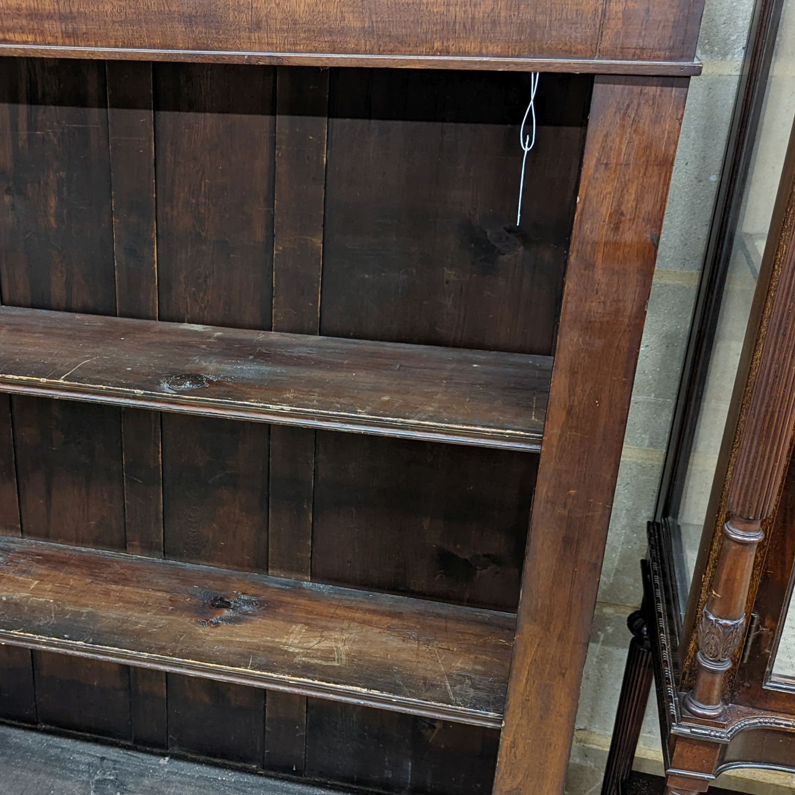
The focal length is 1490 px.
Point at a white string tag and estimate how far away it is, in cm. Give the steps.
Pixel: (527, 139)
Endpoints: (516, 226), (535, 72)
Span in the image = √((535 − 516)² + (226 − 72)²) = 155 px
Real span ≈ 16.1 cm
Depth = focal length × real span / span in the image = 1490 × 16.1 / 155 = 154.8 cm
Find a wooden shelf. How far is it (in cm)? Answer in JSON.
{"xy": [126, 363], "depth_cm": 162.7}
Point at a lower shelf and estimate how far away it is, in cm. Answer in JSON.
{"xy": [129, 610], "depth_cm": 177.9}
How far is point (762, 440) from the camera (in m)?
1.335
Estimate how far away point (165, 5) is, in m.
1.360
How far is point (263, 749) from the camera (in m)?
1.986
